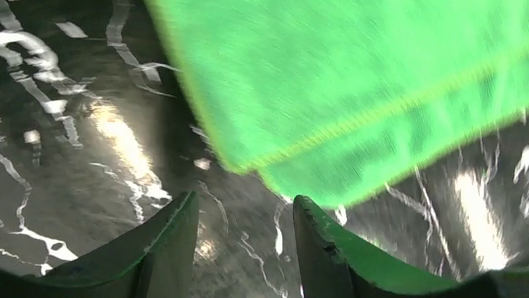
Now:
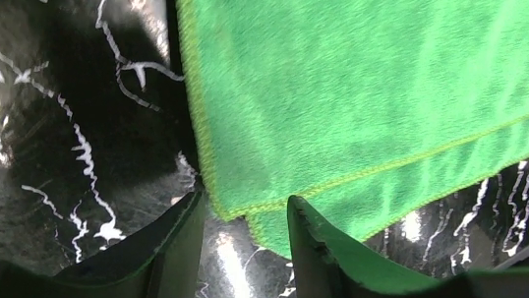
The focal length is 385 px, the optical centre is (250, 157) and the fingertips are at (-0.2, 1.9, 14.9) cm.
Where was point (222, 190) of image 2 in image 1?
[229, 149]
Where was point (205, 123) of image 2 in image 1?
[200, 98]
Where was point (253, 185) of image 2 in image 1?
[255, 142]
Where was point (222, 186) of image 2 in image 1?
[228, 145]
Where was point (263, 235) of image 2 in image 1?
[280, 185]
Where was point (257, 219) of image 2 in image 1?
[268, 172]
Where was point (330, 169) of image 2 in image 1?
[327, 121]
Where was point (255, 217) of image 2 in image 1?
[266, 170]
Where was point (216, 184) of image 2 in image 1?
[223, 144]
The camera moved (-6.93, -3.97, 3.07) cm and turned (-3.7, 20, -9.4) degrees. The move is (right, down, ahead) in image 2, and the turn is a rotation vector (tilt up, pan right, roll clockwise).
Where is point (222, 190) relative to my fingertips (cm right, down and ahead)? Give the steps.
Same point in image 1: (229, 149)
Lens distortion: small
Without the rotation = (229, 149) rotated by (3.7, -20, 9.4) degrees = (90, 107)
Shift in x = 90 - 222 = -132 px
Pixels from centre = 90 - 250 = -160 px
Depth = (focal length * move right - pixels from centre * move ahead) / shift = (385 * (-6.93) - (-160) * 3.07) / (-132) = (-2668.05 - (-491.2)) / (-132) = -2176.85 / (-132) = 16.5 cm
Right of the camera = (x - centre x) * depth / focal length = (222 - 250) * 16.5 / 385 = -1.2 cm
Down from the camera = (y - centre y) * depth / focal length = (190 - 157) * 16.5 / 385 = 1.4 cm
Offset = (right, down, depth) - fingertips = (-1.2, 1.4, 16.5) - (-0.2, 1.9, 14.9) = (-1.0, -0.5, 1.6) cm
Would the fingertips close on that exact spot? maybe
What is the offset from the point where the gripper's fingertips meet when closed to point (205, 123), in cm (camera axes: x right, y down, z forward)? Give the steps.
Same point in image 1: (200, 98)
Lens distortion: small
Without the rotation = (200, 98) rotated by (3.7, -20, 9.4) degrees = (64, 44)
Shift in x = 64 - 205 = -141 px
Pixels from centre = 64 - 250 = -186 px
Depth = (focal length * move right - pixels from centre * move ahead) / shift = (385 * (-6.93) - (-186) * 3.07) / (-141) = (-2668.05 - (-571.02)) / (-141) = -2097.03 / (-141) = 14.9 cm
Right of the camera = (x - centre x) * depth / focal length = (205 - 250) * 14.9 / 385 = -1.7 cm
Down from the camera = (y - centre y) * depth / focal length = (123 - 157) * 14.9 / 385 = -1.3 cm
Offset = (right, down, depth) - fingertips = (-1.7, -1.3, 14.9) - (-0.2, 1.9, 14.9) = (-1.5, -3.2, 0.0) cm
Would the fingertips close on that exact spot? no
